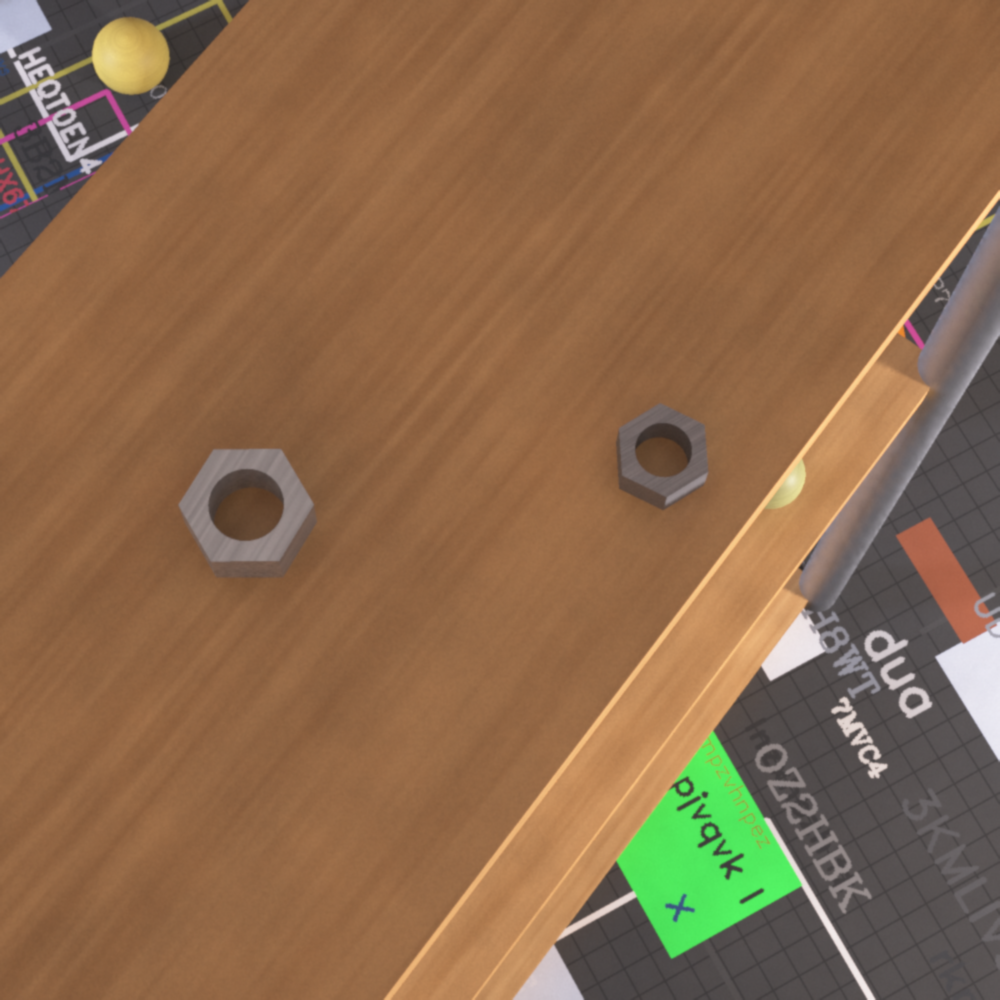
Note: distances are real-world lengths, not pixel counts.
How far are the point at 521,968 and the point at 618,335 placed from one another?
0.62 m

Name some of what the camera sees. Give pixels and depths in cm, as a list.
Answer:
- ball (130,55): 121.5 cm

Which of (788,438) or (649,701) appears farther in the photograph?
(649,701)

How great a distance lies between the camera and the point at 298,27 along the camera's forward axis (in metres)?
0.57

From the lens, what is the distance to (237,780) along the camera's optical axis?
511mm

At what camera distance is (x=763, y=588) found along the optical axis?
2.770ft

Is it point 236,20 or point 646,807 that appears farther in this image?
point 646,807

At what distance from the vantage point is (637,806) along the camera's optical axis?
3.701ft

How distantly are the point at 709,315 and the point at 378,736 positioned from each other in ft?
0.41

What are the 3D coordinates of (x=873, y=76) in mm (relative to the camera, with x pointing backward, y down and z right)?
(-565, -102, 90)

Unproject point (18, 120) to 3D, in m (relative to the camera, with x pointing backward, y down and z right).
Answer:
(-1.244, -0.200, -0.254)

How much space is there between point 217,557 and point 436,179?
4.26 inches

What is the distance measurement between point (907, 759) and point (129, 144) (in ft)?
2.28

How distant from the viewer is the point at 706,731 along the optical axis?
44.87 inches

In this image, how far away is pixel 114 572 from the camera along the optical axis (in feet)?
1.72

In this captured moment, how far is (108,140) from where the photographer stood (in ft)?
4.07

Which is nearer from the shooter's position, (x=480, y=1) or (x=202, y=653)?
(x=202, y=653)

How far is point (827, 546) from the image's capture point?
1.08 metres
